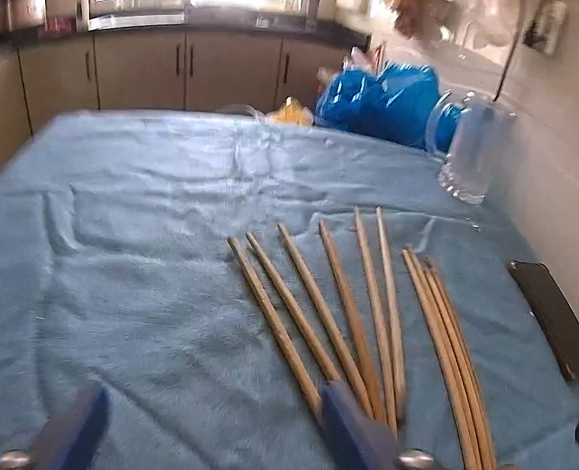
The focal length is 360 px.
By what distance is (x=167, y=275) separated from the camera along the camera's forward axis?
10.18 inches

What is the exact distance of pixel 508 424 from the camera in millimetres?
216

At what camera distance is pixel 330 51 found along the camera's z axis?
4.331 ft

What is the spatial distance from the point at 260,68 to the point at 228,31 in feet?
0.647

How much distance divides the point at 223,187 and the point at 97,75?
1.260m

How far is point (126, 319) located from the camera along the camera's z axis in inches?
8.60

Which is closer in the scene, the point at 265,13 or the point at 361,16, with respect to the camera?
the point at 361,16

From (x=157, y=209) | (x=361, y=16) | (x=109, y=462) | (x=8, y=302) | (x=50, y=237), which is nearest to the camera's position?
(x=109, y=462)

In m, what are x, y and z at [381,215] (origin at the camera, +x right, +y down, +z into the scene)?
(0.103, -0.023, 0.392)

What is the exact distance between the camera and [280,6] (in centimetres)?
167.0

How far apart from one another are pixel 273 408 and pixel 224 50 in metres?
1.379

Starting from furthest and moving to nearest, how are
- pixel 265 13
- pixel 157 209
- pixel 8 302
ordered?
1. pixel 265 13
2. pixel 157 209
3. pixel 8 302

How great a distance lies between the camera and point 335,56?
1.336m

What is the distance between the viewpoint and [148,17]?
4.396 ft

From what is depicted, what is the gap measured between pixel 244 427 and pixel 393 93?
2.365 feet

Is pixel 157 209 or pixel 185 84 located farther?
pixel 185 84

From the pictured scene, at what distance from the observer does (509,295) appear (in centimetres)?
34.3

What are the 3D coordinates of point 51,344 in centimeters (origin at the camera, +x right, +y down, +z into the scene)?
(-15.2, 6.8, 18.7)

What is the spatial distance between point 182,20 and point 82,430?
1561mm

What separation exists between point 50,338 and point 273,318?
154 millimetres

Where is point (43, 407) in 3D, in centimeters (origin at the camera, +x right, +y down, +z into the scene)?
(-13.9, 9.7, 15.3)

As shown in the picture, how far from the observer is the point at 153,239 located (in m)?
0.287

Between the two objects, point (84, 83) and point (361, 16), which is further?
point (361, 16)
